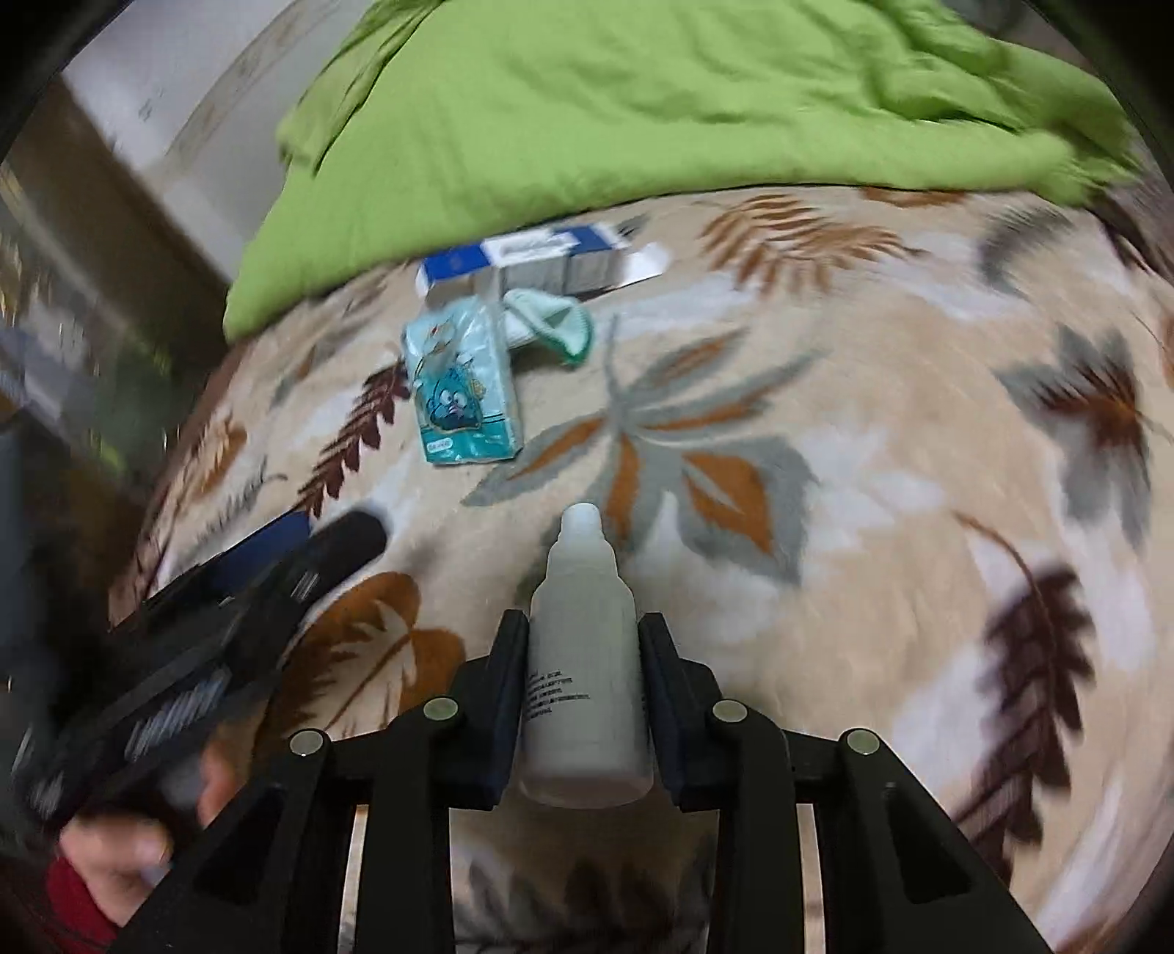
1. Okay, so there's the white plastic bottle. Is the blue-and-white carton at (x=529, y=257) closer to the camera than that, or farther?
Farther
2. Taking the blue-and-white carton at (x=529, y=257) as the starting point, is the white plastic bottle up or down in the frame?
Down
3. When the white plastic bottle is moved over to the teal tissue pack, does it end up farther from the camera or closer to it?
Farther
